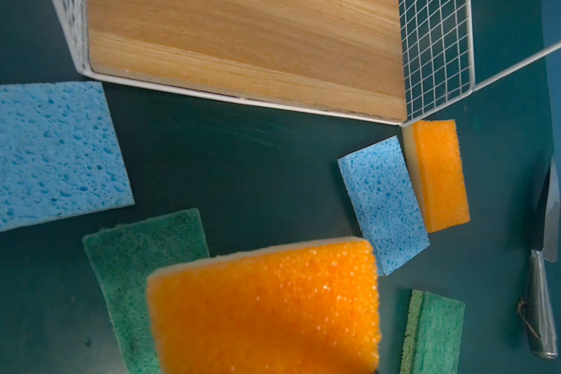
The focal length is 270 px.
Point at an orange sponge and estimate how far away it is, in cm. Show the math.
Pixel: (265, 320)
Endpoints: (157, 351), (379, 338)
Size in pixels = sqrt((379 - 157)**2 + (351 - 338)**2) = 222 px
Actual size ~ 6.2 cm
Distance = focal length * actual size / size in pixels = 270 * 6.2 / 222 = 7.5 cm
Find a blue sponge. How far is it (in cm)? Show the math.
Pixel: (372, 169)
Endpoints: (366, 147), (406, 261)
Size in pixels = sqrt((406 - 366)**2 + (261 - 147)**2) = 121 px
Actual size ~ 11.8 cm
Distance = focal length * actual size / size in pixels = 270 * 11.8 / 121 = 26.3 cm
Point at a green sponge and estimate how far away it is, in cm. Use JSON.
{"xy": [434, 320], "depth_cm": 29.0}
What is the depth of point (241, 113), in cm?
22.5
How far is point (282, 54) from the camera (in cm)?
23.3
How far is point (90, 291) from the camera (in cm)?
17.6
